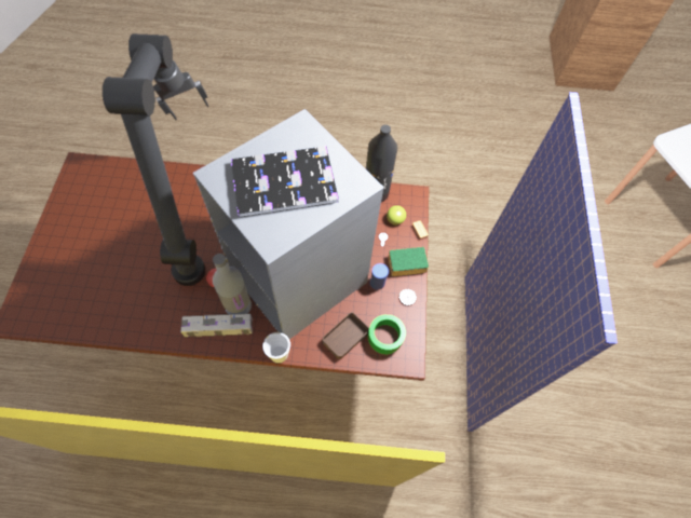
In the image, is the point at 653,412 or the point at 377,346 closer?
the point at 377,346

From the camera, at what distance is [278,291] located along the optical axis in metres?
1.149

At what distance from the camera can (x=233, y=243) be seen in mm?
1310

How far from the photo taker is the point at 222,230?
4.352 ft

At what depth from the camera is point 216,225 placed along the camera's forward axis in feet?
4.260

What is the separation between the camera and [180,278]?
1496mm

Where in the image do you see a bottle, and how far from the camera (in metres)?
(230, 287), 1.312 metres

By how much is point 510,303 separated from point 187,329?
0.996 metres

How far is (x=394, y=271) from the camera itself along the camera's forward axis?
5.015 ft

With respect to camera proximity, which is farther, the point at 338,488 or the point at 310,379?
the point at 310,379

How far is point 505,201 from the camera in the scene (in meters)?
2.524

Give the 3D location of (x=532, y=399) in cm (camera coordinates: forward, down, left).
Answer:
(208.1, 57.5, -76.4)

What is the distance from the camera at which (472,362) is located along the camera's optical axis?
2046 mm

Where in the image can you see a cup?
[276,346]

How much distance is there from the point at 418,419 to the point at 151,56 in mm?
1580

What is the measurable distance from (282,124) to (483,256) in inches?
45.09

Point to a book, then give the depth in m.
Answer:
(283, 181), 1.091 m

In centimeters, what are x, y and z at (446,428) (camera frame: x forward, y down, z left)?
(201.7, 67.2, -39.9)

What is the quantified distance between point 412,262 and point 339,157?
1.679 feet

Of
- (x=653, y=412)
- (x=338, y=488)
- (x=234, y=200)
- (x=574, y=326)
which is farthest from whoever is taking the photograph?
(x=653, y=412)

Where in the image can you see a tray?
(346, 335)
